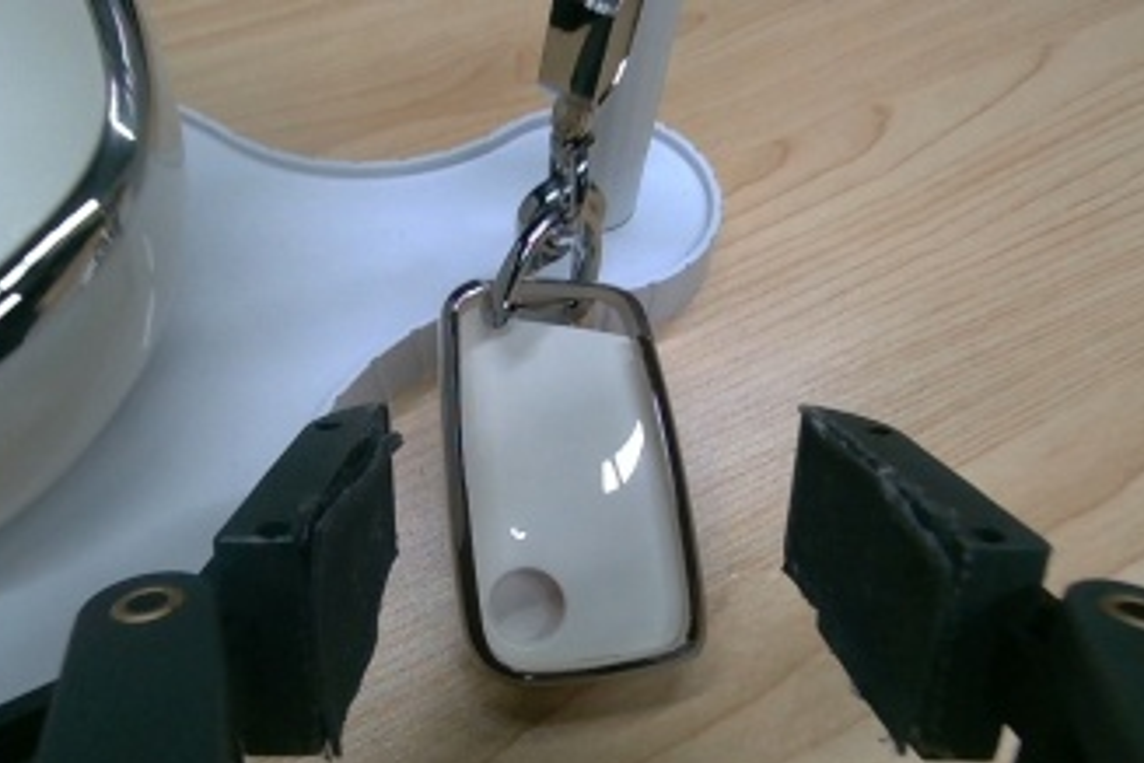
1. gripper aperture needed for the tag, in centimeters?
3.8 cm
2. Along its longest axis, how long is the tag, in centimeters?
6.6 cm
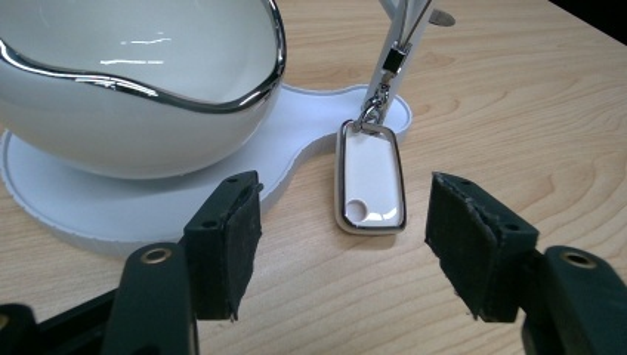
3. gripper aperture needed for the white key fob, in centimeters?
3.9 cm
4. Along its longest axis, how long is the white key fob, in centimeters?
6.8 cm
